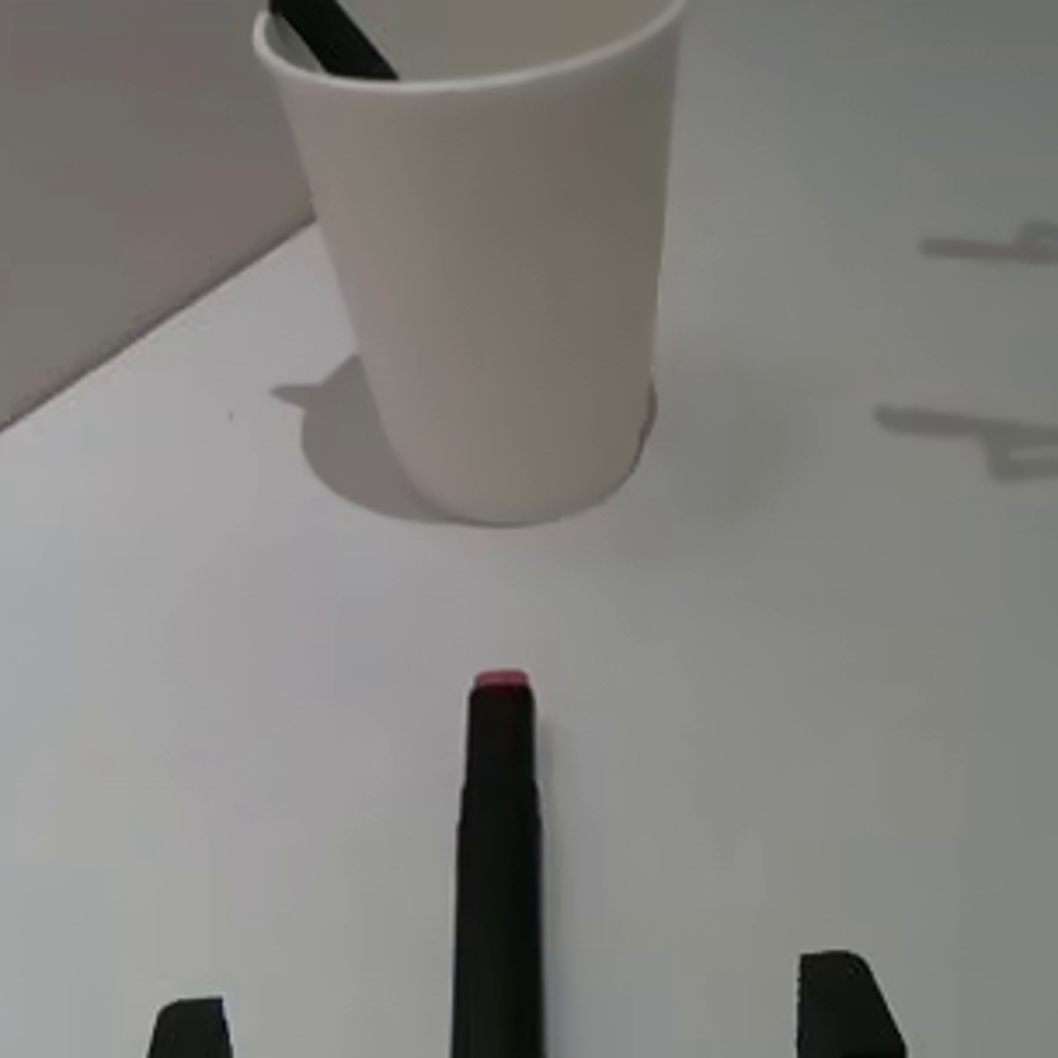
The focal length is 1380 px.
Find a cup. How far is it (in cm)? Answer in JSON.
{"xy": [492, 186], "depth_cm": 26.2}
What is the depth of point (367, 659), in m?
0.303
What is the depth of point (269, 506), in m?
0.353
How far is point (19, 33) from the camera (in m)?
0.352
